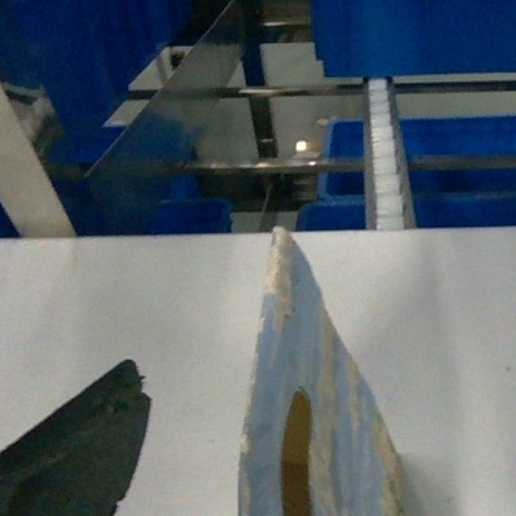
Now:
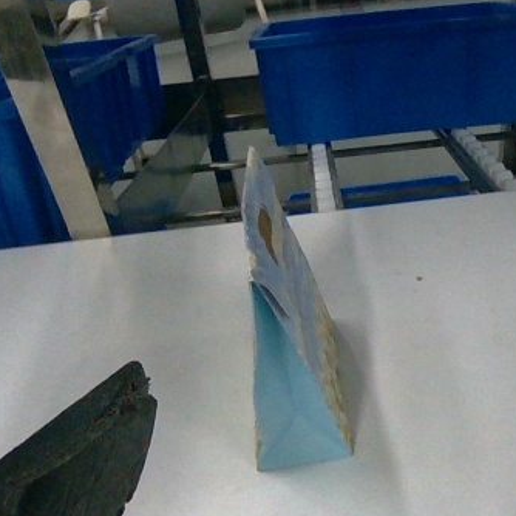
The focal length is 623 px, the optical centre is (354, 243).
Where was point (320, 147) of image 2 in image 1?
[380, 84]
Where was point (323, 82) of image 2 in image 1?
out of view
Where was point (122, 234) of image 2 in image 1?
[91, 233]
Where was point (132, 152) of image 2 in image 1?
[144, 65]
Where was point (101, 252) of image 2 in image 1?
[55, 263]
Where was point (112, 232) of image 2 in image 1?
[75, 230]
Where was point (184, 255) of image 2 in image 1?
[175, 285]
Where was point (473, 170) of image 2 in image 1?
out of view
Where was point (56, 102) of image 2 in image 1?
out of view
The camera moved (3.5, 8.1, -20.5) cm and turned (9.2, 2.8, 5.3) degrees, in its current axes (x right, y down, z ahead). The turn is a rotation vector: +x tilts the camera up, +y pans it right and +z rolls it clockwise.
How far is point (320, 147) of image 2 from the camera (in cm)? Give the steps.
In image 1: (380, 84)
Lens distortion: small
Corrected for the turn = (380, 84) rotated by (-9.2, -2.8, -5.3) degrees = (339, 187)
Shift in y = 187 - 147 = 40 px
Pixels from centre = 187 - 243 = -56 px
Depth = (focal length * move down - pixels from centre * move ahead) / shift = (623 * 8.1 - (-56) * (-20.5)) / 40 = (5046.3 - 1148) / 40 = 3898.3 / 40 = 97.5 cm
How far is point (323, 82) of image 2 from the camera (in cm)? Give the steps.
In image 1: out of view, so can't triangulate
Depth ≈ 95.3 cm
